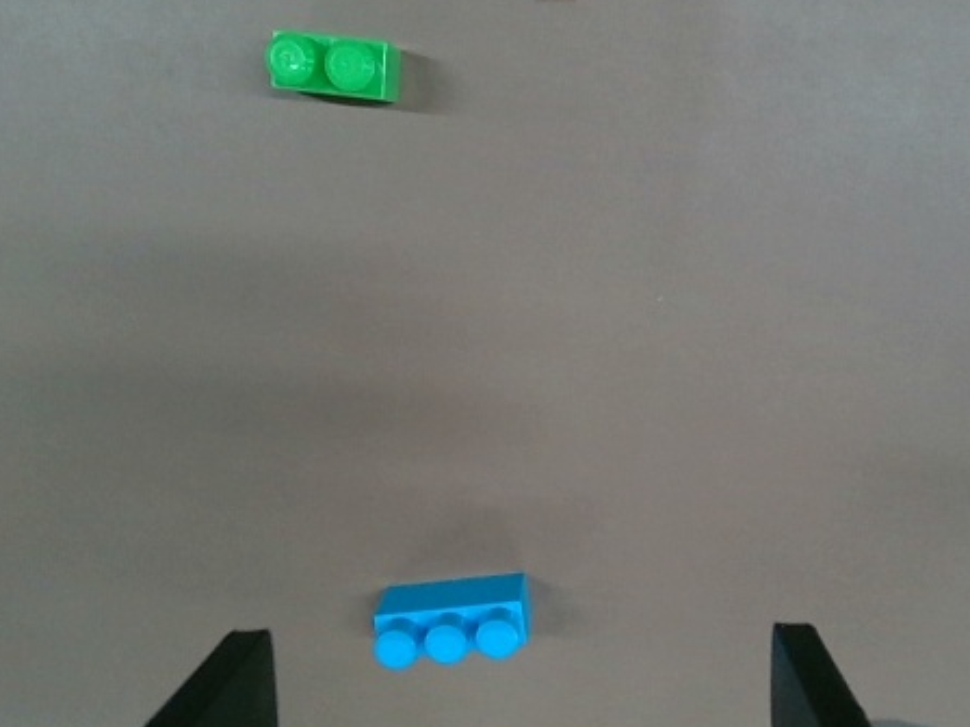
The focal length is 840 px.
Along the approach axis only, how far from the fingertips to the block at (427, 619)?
Around 13.8 inches.
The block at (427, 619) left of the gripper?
Yes.
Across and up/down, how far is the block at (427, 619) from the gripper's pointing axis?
Left: 3.4 inches, down: 6.1 inches.
